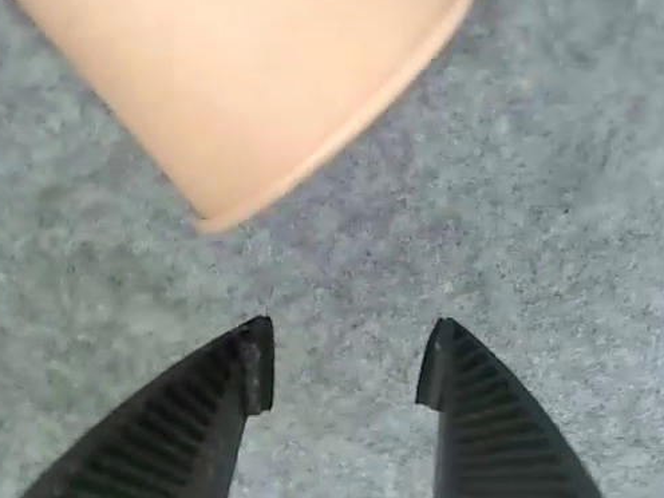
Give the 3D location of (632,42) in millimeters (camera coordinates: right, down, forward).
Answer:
(89, -62, 182)

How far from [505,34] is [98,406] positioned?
0.543 feet

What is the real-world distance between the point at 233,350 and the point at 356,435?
114 mm

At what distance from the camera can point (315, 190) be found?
0.177 metres

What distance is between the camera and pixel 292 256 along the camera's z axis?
18.4 centimetres

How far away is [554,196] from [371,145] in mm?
66

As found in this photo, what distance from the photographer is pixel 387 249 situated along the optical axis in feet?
0.626

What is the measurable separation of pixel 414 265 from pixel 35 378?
4.77 inches

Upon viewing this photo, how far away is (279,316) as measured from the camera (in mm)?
191

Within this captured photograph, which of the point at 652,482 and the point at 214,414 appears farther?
the point at 652,482

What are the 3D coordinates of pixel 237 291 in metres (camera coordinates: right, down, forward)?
(-0.029, 0.013, 0.184)

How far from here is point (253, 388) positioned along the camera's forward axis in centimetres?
12.2

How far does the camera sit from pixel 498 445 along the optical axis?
9.6 cm

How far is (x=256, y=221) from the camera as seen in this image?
17.6 cm

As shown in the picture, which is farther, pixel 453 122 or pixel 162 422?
pixel 453 122

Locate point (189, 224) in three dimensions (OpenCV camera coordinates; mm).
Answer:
(-41, -7, 171)

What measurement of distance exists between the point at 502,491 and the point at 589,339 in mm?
159

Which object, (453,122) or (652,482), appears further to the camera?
(652,482)

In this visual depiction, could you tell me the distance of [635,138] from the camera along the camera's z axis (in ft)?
0.643

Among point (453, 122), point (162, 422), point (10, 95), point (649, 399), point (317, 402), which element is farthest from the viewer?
point (649, 399)

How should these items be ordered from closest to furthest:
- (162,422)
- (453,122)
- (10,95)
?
(162,422), (10,95), (453,122)

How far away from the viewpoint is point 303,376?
203 millimetres

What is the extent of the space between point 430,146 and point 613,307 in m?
0.100
